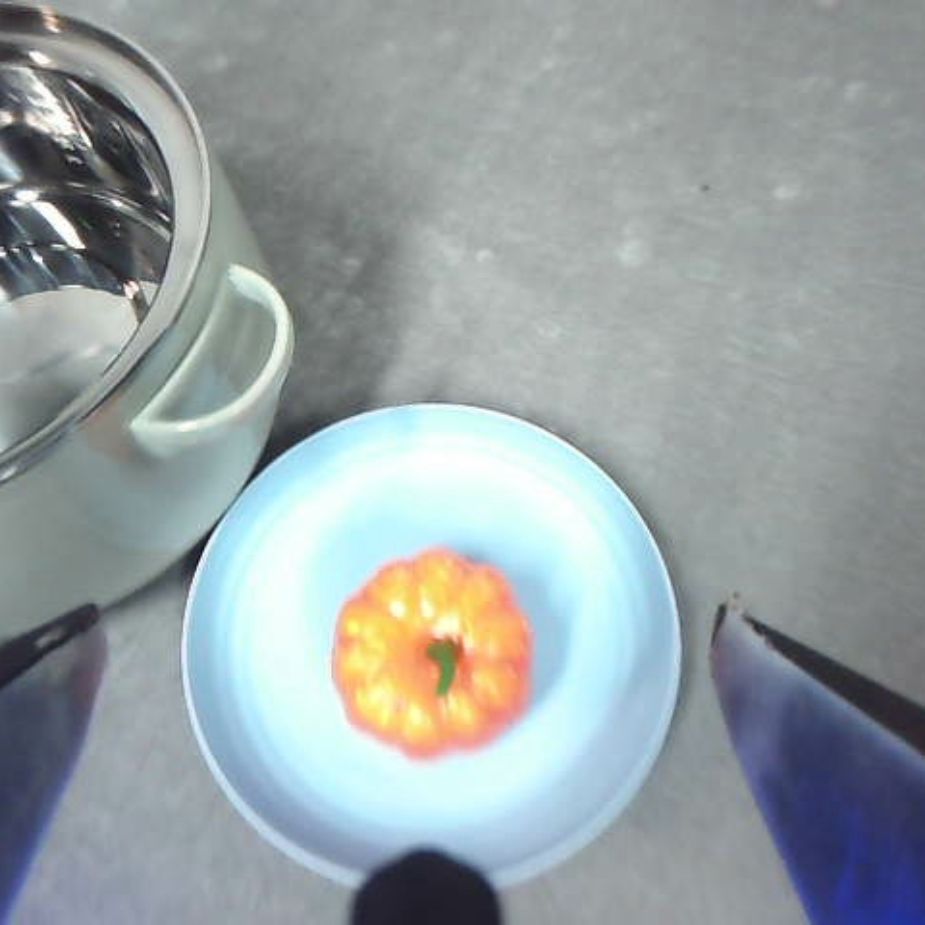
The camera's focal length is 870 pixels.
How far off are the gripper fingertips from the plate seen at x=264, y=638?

The fingertips are 0.254 metres from the plate seen at x=264, y=638.

